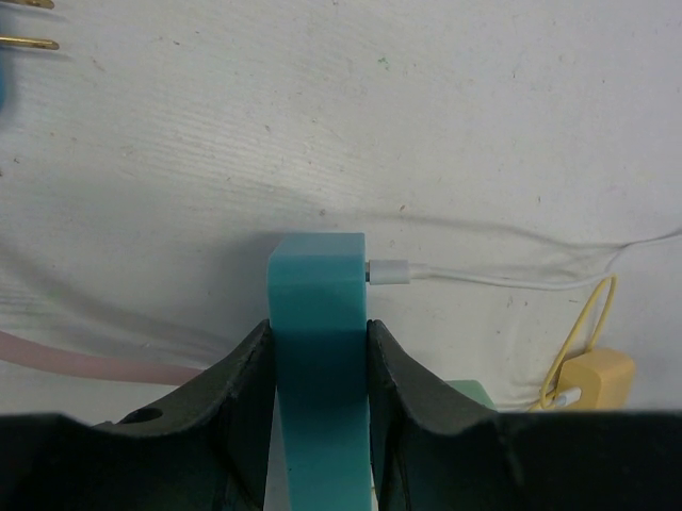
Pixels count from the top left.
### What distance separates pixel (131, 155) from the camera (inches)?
Somewhere near 6.1 in.

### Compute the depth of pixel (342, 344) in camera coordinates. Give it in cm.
Depth: 13.3 cm.

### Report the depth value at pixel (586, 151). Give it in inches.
It's about 10.6 in away.

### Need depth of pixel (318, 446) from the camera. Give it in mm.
Approximately 145 mm.

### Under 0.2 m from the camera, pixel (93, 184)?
Yes.

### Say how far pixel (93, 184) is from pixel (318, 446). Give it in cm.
Roughly 12.4 cm.

